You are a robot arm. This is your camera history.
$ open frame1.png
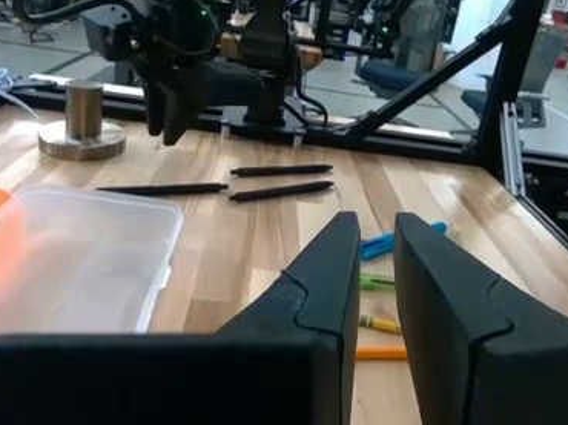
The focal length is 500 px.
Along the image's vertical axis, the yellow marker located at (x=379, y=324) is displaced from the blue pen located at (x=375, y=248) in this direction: down.
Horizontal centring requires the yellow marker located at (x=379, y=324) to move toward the left.
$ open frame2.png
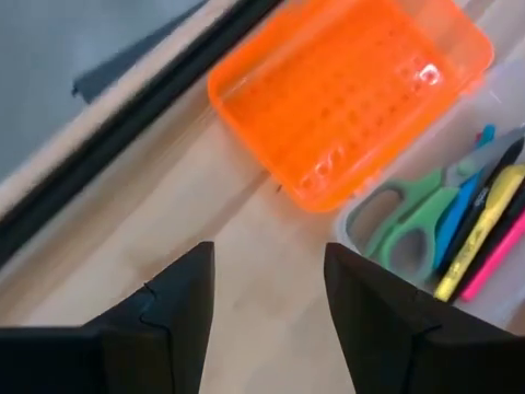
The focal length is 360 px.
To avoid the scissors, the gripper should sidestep left.
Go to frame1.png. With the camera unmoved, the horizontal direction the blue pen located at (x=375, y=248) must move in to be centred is left.
